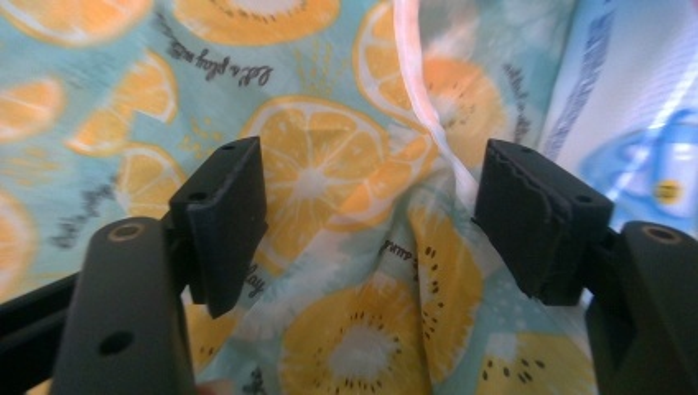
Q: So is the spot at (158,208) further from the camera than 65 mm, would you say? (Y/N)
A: Y
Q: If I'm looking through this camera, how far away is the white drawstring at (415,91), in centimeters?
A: 12.1 cm
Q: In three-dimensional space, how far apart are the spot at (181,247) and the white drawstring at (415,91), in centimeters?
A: 8.8 cm
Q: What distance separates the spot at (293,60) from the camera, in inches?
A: 4.8 in
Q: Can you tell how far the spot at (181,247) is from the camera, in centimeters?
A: 7.5 cm
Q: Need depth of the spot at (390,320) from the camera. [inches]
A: 4.0 in
